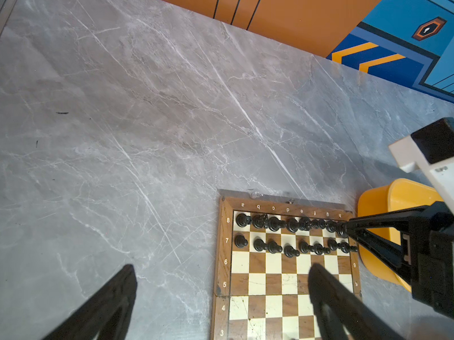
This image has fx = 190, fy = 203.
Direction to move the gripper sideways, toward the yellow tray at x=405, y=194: right.
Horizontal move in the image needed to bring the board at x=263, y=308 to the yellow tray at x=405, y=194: right.
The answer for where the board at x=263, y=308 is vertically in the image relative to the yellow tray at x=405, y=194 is down.
